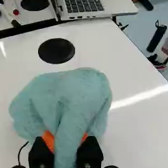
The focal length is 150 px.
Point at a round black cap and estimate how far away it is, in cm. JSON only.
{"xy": [56, 50], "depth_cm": 36.5}
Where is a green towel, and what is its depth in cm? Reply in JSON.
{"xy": [61, 102], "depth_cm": 13.2}
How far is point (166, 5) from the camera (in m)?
1.858
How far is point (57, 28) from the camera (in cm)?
40.8
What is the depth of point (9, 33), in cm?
40.5
